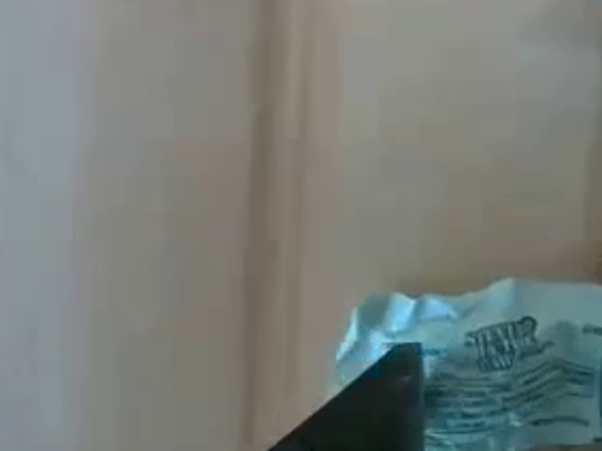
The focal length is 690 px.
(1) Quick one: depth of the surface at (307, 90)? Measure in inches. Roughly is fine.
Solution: 5 inches
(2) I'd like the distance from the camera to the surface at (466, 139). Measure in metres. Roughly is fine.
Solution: 0.11 metres
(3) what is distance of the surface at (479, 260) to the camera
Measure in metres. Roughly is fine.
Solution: 0.11 metres
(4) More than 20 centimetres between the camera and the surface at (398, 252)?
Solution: no
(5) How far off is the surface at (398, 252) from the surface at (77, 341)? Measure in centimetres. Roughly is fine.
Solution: 6 centimetres
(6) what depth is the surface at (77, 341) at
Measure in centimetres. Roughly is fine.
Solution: 13 centimetres
